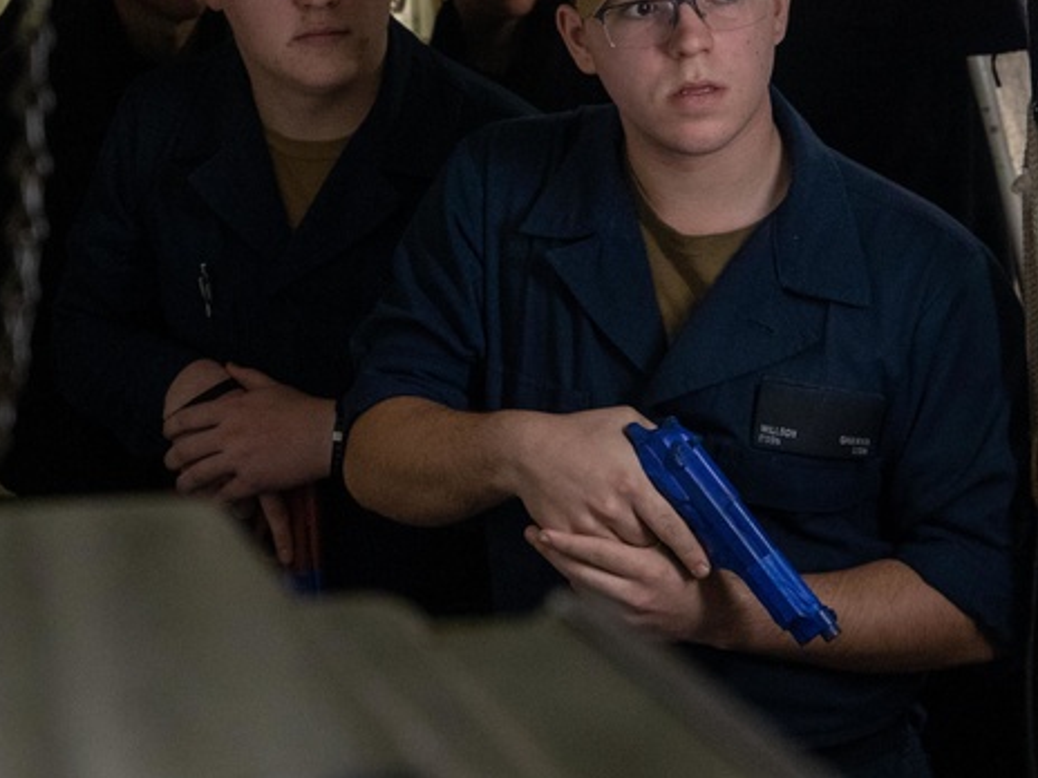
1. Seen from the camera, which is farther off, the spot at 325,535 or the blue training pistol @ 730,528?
the spot at 325,535
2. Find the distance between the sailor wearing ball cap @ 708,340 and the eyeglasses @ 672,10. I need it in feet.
0.9 ft
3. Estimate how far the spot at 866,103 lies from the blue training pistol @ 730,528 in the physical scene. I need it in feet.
3.1 ft
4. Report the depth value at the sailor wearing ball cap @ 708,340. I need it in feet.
8.3 ft
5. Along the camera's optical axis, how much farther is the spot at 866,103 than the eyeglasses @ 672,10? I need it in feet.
2.2 ft
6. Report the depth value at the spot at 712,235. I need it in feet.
8.6 ft
